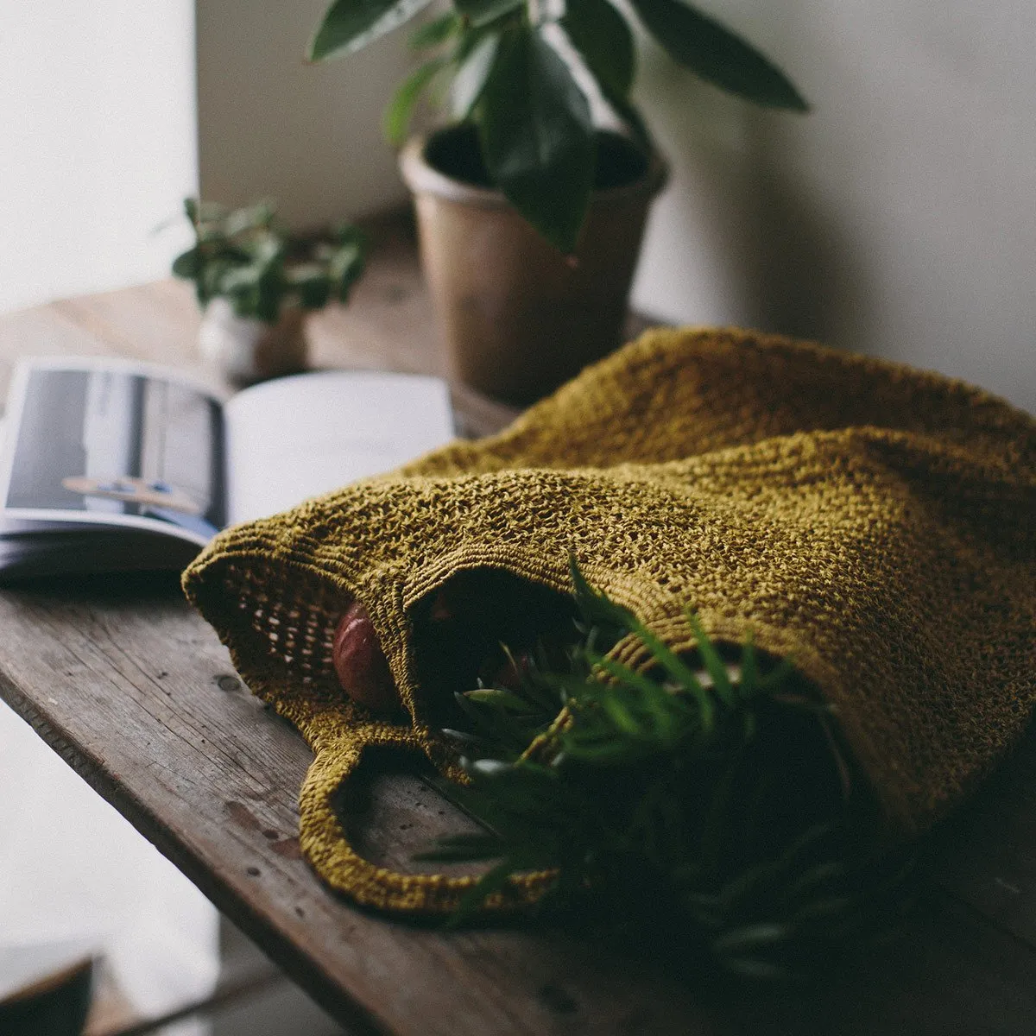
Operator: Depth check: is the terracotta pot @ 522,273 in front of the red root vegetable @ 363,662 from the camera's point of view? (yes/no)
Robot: No.
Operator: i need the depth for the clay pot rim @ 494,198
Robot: About 120.0 centimetres.
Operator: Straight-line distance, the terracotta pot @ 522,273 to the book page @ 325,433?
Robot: About 18.3 centimetres.
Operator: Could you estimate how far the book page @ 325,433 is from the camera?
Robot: About 115.6 centimetres.
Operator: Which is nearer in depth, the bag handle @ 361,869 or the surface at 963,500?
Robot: The bag handle @ 361,869.
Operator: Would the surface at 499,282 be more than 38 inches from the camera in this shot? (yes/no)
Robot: Yes.
